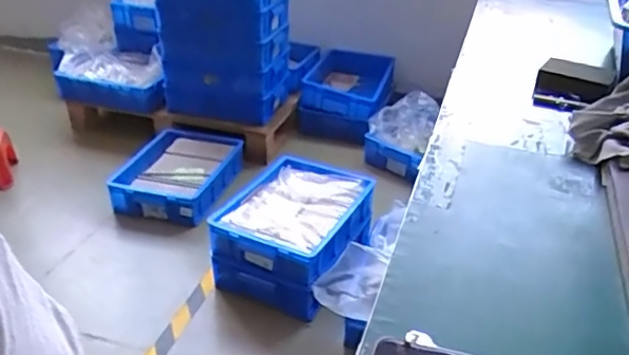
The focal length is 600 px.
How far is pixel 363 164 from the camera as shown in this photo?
2.268m

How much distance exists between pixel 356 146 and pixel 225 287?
0.943 m

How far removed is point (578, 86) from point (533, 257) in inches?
15.33

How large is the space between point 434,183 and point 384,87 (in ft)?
6.125

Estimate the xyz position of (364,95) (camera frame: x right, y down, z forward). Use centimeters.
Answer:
(20.2, -33.0, 240.8)

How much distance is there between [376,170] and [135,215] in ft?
2.837

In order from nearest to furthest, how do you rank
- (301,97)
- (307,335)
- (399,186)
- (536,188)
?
1. (536,188)
2. (307,335)
3. (399,186)
4. (301,97)

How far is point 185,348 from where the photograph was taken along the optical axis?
1.442 m

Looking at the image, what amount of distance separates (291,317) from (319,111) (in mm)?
1138

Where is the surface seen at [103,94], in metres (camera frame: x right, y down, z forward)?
(-0.842, -0.331, 2.387)

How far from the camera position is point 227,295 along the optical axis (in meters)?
1.584

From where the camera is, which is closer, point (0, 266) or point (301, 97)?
point (0, 266)

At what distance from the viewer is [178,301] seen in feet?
5.661

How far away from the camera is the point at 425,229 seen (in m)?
0.560

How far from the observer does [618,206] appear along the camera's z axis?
557 mm

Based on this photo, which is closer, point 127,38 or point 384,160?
point 384,160

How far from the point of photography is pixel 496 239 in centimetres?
53.8

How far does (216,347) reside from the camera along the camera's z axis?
1.462m

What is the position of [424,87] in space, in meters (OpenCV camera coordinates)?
(0.449, -0.367, 2.429)

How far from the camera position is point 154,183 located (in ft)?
6.369

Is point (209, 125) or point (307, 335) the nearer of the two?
point (307, 335)

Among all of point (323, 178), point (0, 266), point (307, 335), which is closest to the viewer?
point (0, 266)

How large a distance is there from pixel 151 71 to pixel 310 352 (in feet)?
4.665
